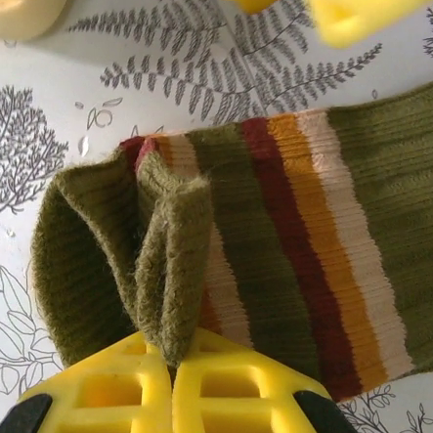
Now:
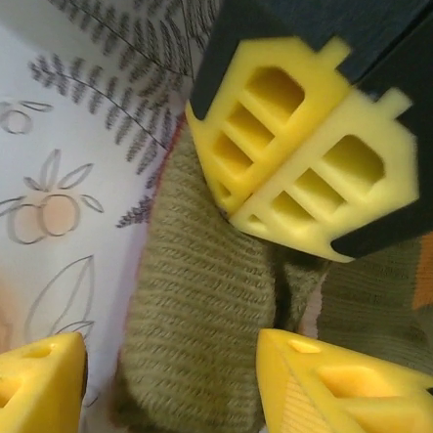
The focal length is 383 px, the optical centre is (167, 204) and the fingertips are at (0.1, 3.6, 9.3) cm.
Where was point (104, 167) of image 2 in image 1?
[172, 125]
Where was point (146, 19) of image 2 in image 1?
[171, 2]
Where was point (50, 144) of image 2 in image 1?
[129, 123]
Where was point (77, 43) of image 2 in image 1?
[126, 48]
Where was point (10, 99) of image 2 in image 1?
[96, 105]
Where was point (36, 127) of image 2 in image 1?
[117, 116]
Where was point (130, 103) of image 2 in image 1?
[179, 70]
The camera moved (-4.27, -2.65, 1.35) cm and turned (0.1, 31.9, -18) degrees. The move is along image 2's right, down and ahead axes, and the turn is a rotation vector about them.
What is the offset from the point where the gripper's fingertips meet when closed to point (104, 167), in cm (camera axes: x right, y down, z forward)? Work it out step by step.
Match in image 1: (172, 125)
Lens distortion: small
With the camera's turn undone = (172, 125) rotated by (-0.1, -31.9, 18) degrees = (-30, 83)
Shift in x = -30 − 104 = -134 px
Pixels from centre = -30 − 167 = -197 px
Depth = (focal length × move right − pixels from centre × move ahead) ÷ shift = (383 × (-4.27) − (-197) × 1.35) ÷ (-134) = (-1635.41 − (-265.95)) ÷ (-134) = -1369.46 ÷ (-134) = 10.2 cm
Right of the camera = (x − centre x) × depth ÷ focal length = (104 − 167) × 10.2 ÷ 383 = -1.7 cm
Down from the camera = (y − centre y) × depth ÷ focal length = (167 − 204) × 10.2 ÷ 383 = -1.0 cm
From the fingertips = (right, down, depth) − fingertips = (-1.7, -1.0, 10.2) − (0.1, 3.6, 9.3) = (-1.8, -4.6, 0.9) cm
Between the fingers? no
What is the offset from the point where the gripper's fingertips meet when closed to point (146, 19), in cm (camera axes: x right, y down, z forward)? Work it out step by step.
Match in image 1: (171, 2)
Lens distortion: small
With the camera's turn undone = (171, 2) rotated by (-0.1, -31.9, 18) degrees = (15, -43)
Shift in x = 15 − 146 = -131 px
Pixels from centre = 15 − 167 = -152 px
Depth = (focal length × move right − pixels from centre × move ahead) ÷ shift = (383 × (-4.27) − (-152) × 1.35) ÷ (-131) = (-1635.41 − (-205.2)) ÷ (-131) = -1430.21 ÷ (-131) = 10.9 cm
Right of the camera = (x − centre x) × depth ÷ focal length = (146 − 167) × 10.9 ÷ 383 = -0.6 cm
Down from the camera = (y − centre y) × depth ÷ focal length = (19 − 204) × 10.9 ÷ 383 = -5.3 cm
From the fingertips = (right, down, depth) − fingertips = (-0.6, -5.3, 10.9) − (0.1, 3.6, 9.3) = (-0.7, -8.9, 1.6) cm
Between the fingers? no
